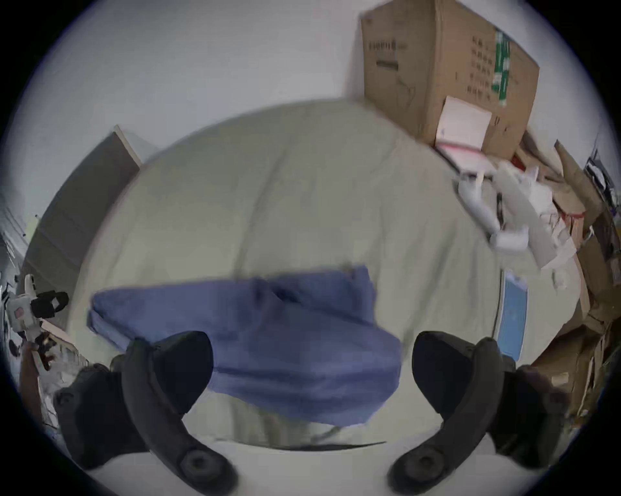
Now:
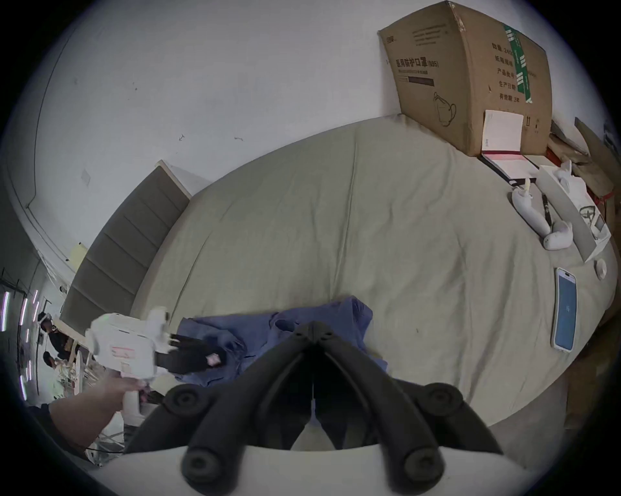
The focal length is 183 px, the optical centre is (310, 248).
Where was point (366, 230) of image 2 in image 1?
[281, 204]
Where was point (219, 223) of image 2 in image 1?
[156, 193]
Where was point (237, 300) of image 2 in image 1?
[155, 271]
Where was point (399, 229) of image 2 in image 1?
[316, 205]
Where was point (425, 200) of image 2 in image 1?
[354, 178]
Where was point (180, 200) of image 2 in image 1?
[130, 168]
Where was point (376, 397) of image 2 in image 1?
on the gripper
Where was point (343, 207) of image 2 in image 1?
[267, 179]
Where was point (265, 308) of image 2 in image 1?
[175, 279]
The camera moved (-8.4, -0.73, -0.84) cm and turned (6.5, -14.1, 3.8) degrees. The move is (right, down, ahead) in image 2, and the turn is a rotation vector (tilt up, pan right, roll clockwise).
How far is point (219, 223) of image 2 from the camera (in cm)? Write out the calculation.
Match in image 1: (156, 193)
Lens distortion: too large to triangulate
Depth ~ 62.4 cm
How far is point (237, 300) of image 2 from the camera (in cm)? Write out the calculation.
Match in image 1: (155, 271)
Lens distortion: too large to triangulate
Depth ~ 36.4 cm
